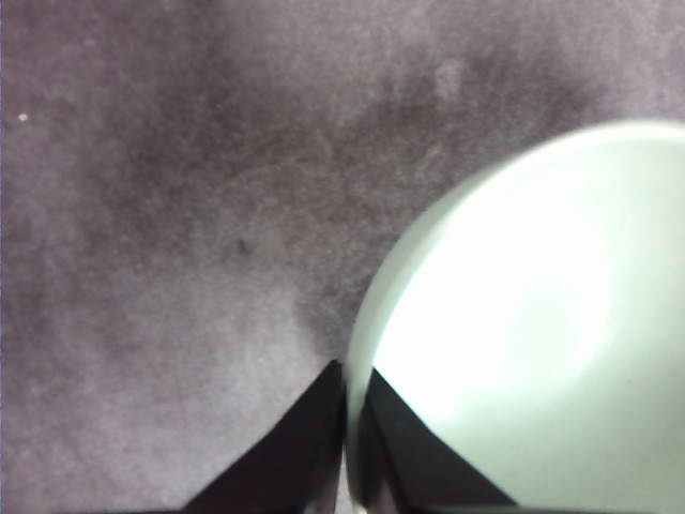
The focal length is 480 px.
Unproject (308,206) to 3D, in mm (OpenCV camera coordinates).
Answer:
(-13, -16, 150)

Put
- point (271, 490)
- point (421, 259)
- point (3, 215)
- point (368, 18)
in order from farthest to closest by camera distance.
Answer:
point (368, 18), point (3, 215), point (421, 259), point (271, 490)

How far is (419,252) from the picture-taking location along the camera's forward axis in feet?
0.304

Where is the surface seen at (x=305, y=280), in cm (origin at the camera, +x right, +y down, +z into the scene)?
(-1.4, 0.7, 15.3)

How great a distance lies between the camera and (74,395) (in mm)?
137

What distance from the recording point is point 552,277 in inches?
5.95

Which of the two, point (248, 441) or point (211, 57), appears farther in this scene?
point (248, 441)

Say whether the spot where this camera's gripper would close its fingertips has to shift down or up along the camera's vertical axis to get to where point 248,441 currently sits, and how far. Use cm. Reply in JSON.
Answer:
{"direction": "down", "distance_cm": 2.9}

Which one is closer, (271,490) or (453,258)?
(271,490)

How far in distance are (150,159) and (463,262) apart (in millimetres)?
93

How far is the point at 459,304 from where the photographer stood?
14.6cm

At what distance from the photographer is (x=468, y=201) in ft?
0.305

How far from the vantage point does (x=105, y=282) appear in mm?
135

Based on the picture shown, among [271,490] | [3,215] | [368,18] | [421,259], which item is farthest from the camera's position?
[368,18]

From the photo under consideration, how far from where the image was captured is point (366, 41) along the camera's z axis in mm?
148

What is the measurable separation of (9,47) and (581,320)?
0.177 metres

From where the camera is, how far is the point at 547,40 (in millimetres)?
168

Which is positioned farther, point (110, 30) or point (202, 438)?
point (202, 438)

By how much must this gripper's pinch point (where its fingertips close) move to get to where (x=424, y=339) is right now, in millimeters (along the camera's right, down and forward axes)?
(21, -5, 20)

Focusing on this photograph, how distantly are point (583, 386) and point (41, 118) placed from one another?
6.83 inches

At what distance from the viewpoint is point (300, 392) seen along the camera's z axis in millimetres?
158

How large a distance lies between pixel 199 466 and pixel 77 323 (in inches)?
2.24

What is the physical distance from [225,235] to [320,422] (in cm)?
7.3

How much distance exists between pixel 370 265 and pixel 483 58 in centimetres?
7.8

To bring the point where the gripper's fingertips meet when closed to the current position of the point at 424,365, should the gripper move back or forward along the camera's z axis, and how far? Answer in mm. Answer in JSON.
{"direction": "forward", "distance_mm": 20}

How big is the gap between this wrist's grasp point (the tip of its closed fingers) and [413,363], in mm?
25

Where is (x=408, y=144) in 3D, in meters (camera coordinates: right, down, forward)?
(0.019, -0.037, 0.157)
